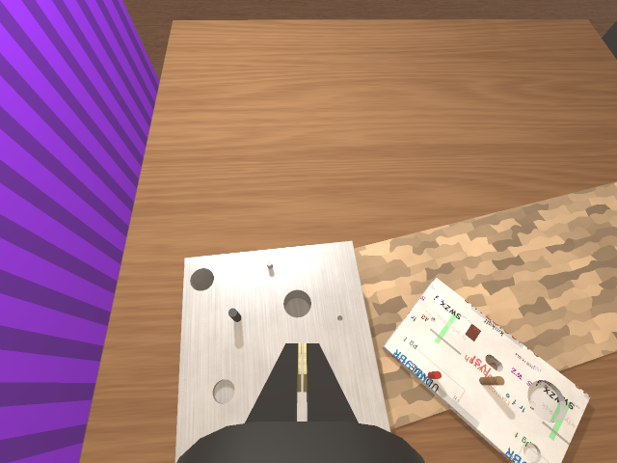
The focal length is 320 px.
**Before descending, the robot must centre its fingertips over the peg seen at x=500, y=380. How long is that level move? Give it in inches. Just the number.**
8

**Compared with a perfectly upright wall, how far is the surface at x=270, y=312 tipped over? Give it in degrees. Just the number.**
90

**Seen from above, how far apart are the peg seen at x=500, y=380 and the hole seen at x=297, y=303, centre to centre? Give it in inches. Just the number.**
8

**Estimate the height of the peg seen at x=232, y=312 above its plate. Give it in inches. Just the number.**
1

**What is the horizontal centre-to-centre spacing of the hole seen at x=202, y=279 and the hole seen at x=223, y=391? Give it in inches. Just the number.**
4

